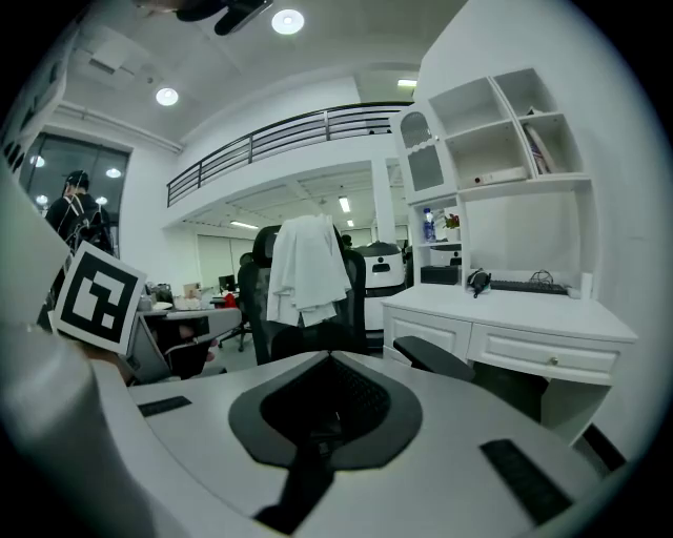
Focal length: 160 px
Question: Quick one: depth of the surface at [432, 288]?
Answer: about 80.1cm

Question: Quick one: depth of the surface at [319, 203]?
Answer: about 400.1cm

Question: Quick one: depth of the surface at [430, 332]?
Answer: about 54.5cm

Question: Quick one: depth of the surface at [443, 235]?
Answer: about 85.1cm

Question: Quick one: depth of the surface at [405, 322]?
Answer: about 64.3cm

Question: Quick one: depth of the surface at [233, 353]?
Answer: about 155.1cm

